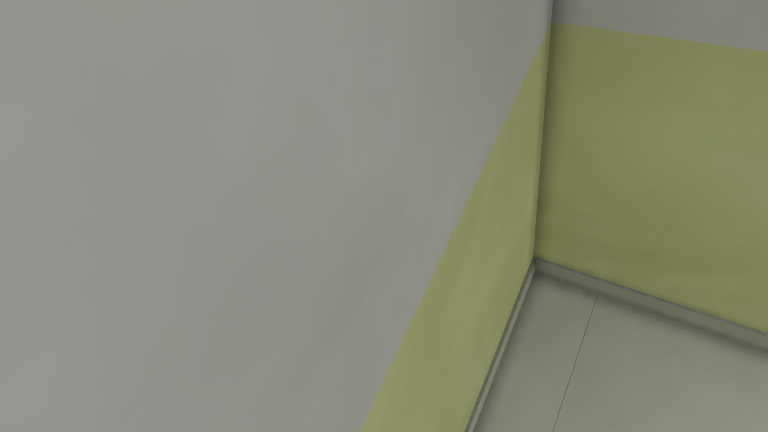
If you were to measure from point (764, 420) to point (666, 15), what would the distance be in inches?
41.71

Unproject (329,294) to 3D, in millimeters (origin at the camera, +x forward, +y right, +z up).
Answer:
(337, -38, -54)

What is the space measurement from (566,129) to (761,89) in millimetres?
286

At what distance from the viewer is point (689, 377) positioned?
1227 mm

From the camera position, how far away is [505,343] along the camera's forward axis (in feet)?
4.39

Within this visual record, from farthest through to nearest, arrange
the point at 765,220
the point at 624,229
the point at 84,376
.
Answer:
the point at 624,229 → the point at 765,220 → the point at 84,376

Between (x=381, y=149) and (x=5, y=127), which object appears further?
(x=381, y=149)

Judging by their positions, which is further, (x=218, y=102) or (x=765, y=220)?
(x=765, y=220)

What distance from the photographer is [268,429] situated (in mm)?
318

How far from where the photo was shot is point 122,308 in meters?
0.19

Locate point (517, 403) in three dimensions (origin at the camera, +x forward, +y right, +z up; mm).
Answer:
(1288, 351, -493)

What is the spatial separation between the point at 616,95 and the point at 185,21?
0.73m

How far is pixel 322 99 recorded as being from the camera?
10.30 inches

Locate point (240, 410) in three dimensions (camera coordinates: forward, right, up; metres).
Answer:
(0.282, -0.083, -0.112)

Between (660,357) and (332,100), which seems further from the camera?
(660,357)

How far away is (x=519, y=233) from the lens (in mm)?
1023

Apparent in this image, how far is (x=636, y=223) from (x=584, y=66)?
433 mm

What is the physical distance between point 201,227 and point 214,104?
0.174 feet

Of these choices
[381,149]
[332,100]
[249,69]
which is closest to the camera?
[249,69]

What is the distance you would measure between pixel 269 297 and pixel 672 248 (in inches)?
39.90

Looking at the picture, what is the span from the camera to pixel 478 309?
2.839ft

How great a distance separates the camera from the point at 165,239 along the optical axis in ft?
0.64

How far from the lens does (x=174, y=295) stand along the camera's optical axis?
209 mm
